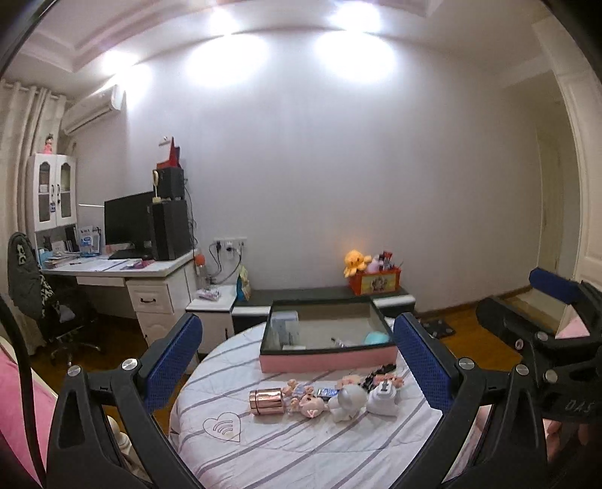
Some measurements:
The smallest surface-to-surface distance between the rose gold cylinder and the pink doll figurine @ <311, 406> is 2.5 centimeters.
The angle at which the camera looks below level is 12 deg.
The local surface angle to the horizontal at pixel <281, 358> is 84 deg.
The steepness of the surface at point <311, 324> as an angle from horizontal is 4 deg.
